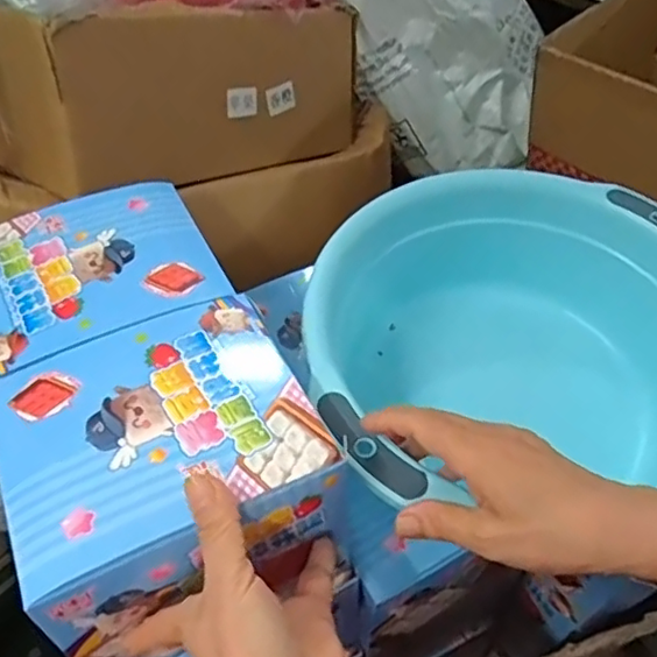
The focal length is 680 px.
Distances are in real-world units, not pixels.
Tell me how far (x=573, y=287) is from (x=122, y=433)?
388mm

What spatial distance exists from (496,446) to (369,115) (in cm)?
66.4

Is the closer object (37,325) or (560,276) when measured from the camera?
(37,325)

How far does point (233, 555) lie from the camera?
11.99 inches

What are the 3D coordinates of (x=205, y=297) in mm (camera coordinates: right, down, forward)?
(-79, -20, 439)

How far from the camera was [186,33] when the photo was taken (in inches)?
26.14

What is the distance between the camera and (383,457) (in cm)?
39.4

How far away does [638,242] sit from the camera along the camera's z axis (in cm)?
51.9

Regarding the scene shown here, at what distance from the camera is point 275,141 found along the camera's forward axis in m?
0.791

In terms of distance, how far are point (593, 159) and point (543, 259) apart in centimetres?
30.1

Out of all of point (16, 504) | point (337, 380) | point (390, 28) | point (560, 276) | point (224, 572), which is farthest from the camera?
point (390, 28)

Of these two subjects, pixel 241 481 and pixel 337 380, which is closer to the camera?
pixel 241 481

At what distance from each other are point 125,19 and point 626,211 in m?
0.468

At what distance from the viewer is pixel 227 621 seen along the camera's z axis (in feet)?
0.918

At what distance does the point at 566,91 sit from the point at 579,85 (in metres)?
0.021

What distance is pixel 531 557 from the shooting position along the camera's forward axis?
0.324 meters

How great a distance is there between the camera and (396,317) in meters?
0.583

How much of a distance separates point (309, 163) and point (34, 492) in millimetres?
572

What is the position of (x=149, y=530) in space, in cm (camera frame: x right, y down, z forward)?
(-8.6, 9.8, 32.7)

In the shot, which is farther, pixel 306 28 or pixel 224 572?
pixel 306 28

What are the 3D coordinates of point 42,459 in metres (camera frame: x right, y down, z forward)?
(-0.149, 0.068, 0.355)

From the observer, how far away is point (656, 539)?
1.026 ft

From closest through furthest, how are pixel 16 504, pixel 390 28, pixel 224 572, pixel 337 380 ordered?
1. pixel 224 572
2. pixel 16 504
3. pixel 337 380
4. pixel 390 28
